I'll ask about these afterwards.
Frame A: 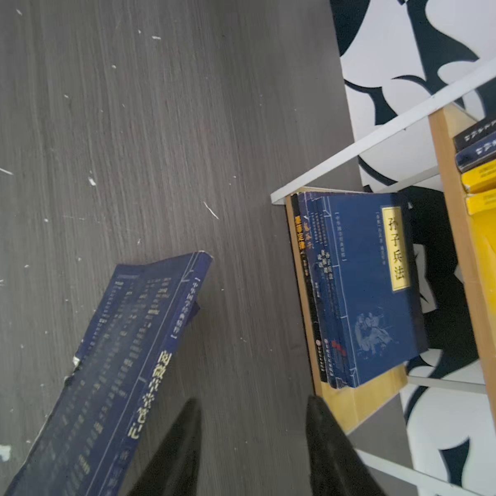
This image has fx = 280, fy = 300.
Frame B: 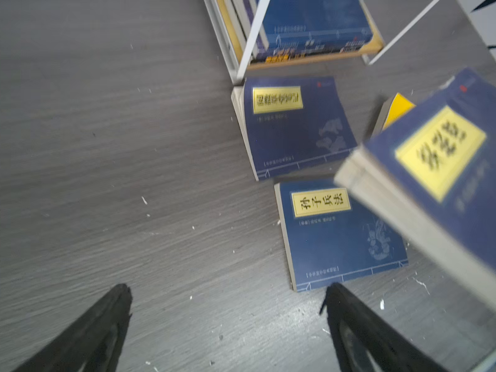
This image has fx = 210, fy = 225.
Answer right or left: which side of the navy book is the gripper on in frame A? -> right
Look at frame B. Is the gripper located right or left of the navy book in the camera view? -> left
